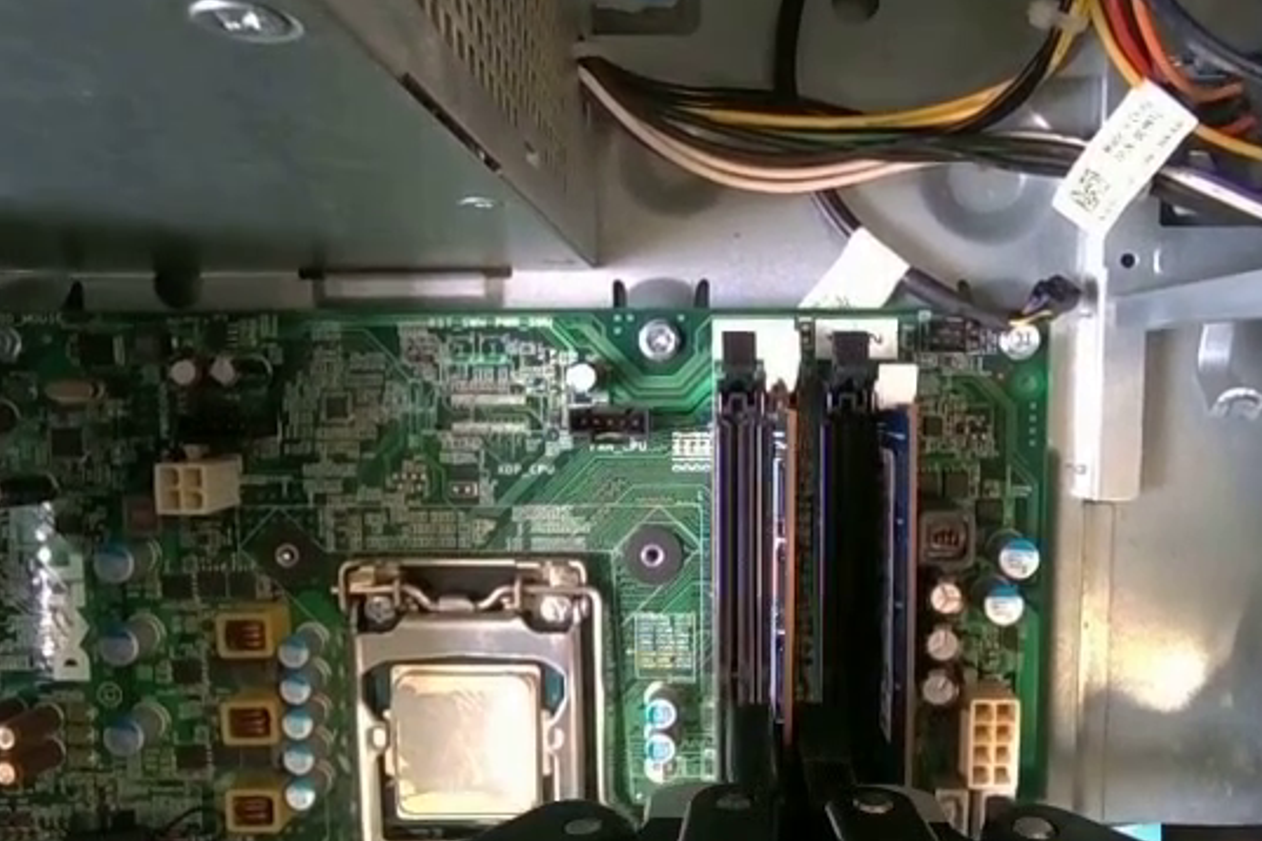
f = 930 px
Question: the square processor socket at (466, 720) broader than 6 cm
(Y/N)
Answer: N

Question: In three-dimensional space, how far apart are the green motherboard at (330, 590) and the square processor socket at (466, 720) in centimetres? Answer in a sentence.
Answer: A string stretched from the green motherboard at (330, 590) to the square processor socket at (466, 720) would measure 3.9 cm.

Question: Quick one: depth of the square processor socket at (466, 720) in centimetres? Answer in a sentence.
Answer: The depth at the square processor socket at (466, 720) is 18.8 cm.

